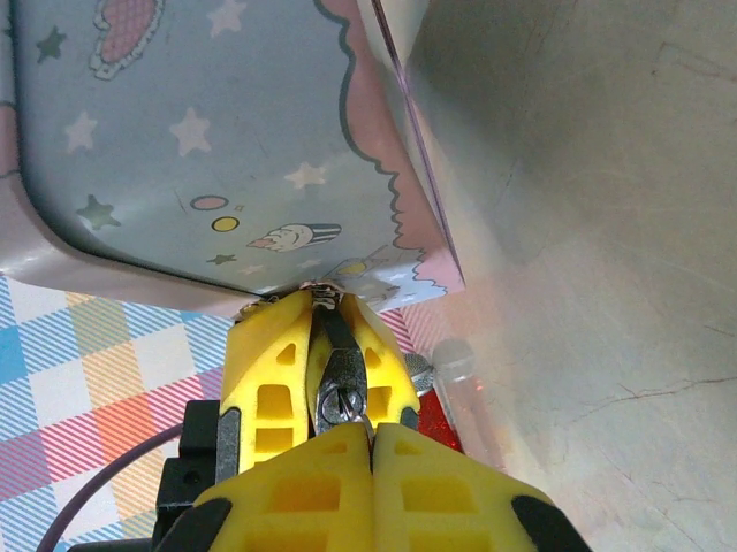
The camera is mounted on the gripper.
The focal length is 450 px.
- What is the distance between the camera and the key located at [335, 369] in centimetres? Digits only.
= 11.1
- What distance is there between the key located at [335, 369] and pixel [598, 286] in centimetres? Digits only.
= 7.8
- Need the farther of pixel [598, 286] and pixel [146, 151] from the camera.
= pixel [598, 286]
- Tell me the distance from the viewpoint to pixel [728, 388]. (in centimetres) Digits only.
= 9.3
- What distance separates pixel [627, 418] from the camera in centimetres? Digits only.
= 13.7
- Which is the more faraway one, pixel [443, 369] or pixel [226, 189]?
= pixel [443, 369]
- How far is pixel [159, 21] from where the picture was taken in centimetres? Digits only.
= 6.5
